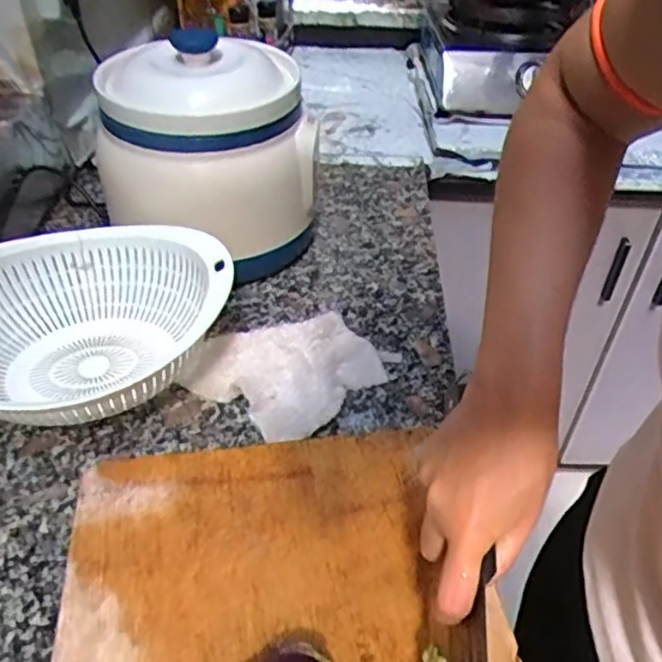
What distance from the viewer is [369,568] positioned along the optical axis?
0.451m

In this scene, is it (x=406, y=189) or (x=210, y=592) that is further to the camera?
(x=406, y=189)

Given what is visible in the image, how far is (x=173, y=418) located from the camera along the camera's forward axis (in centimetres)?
57.6

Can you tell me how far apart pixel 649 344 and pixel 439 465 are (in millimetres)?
867

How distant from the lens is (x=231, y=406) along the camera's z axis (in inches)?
23.13

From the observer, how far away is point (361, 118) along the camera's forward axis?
1.119 m

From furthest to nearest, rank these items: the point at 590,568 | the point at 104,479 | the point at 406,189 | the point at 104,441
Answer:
1. the point at 406,189
2. the point at 104,441
3. the point at 104,479
4. the point at 590,568

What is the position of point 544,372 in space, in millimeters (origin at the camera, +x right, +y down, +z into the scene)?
(115, 22, 343)

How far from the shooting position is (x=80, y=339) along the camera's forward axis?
2.088ft

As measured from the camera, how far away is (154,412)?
579 mm

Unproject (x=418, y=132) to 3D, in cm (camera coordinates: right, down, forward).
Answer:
(14.5, -33.0, 105.8)

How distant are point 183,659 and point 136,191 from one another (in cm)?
45.2

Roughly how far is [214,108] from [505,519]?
1.488 ft

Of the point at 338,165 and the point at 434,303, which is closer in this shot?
the point at 434,303

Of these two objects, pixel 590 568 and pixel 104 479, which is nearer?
pixel 590 568

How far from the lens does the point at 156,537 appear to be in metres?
0.465

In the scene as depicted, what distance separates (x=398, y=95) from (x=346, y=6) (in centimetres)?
26.5

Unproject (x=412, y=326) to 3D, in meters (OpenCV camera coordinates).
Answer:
(0.086, -0.005, 0.677)

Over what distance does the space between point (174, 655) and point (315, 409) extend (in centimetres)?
22.8

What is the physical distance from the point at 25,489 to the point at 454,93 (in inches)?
33.50

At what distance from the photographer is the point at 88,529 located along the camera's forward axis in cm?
46.9

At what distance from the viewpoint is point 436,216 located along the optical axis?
837mm

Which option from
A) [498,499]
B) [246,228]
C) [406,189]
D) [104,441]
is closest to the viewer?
[498,499]
